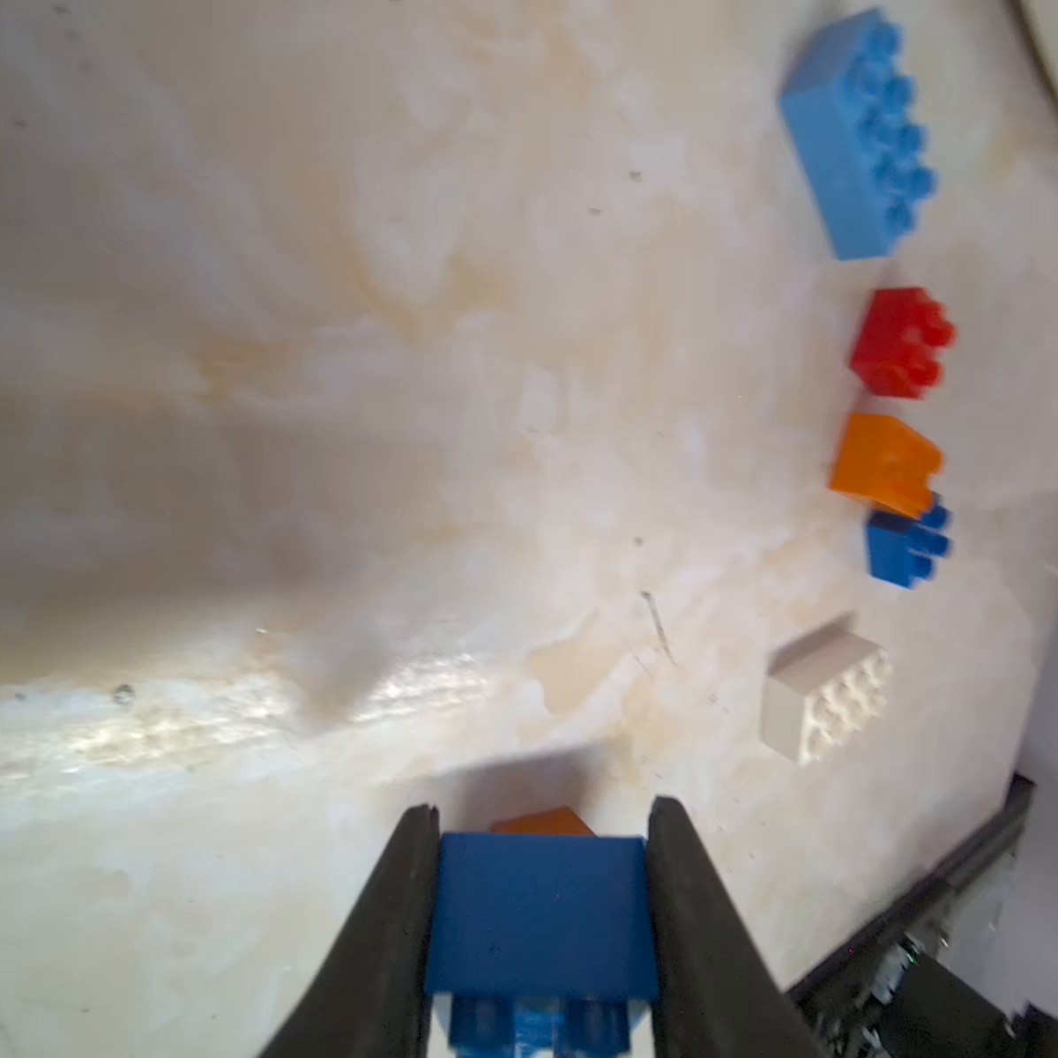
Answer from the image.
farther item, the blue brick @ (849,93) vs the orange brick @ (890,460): The orange brick
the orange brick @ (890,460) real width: 4.1 cm
